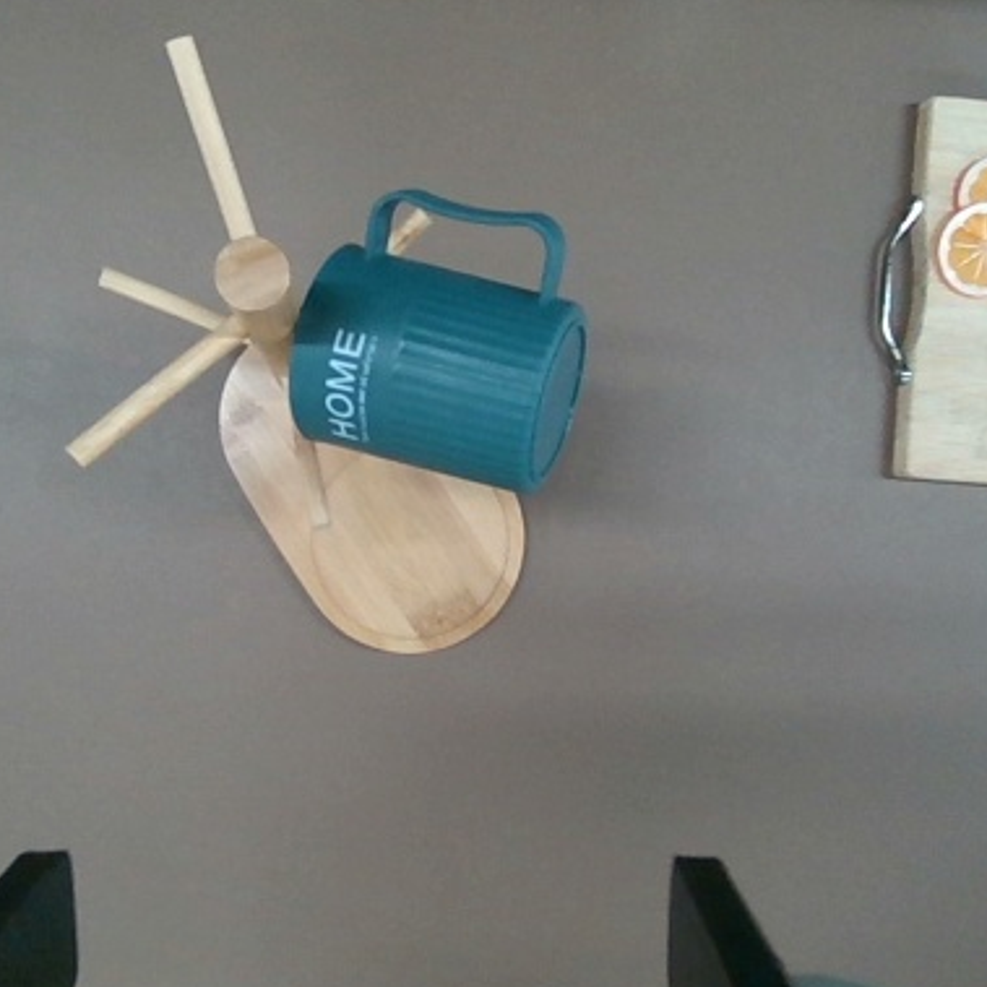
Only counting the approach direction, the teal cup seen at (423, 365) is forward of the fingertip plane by 211 mm.
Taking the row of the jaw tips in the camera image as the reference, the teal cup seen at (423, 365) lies above it.
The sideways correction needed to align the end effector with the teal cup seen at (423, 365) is 6 mm right.
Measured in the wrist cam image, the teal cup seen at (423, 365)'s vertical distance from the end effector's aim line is 105 mm up.
